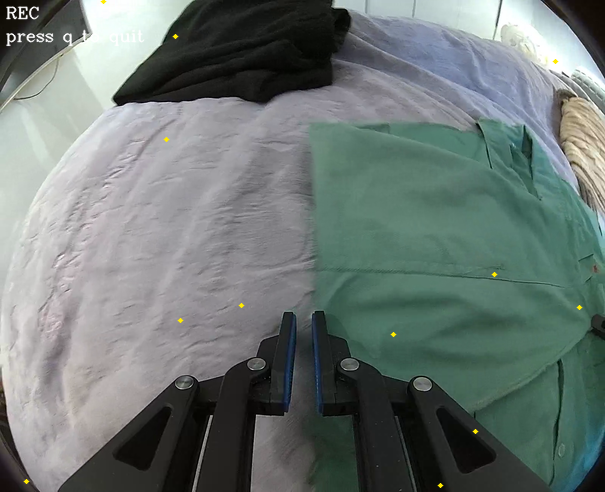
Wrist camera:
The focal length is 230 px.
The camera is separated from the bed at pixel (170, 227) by 16.8 cm.
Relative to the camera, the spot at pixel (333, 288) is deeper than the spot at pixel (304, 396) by 2.2 cm.
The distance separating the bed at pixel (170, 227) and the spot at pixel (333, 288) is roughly 13.6 cm.
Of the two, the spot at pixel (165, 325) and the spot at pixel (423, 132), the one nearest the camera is the spot at pixel (165, 325).
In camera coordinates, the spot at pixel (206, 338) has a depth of 13.0 cm.
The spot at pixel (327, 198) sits 15.5 cm from the camera.
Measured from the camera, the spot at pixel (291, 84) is 24.9 cm away.
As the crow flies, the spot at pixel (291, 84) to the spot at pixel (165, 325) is 31.0 cm.
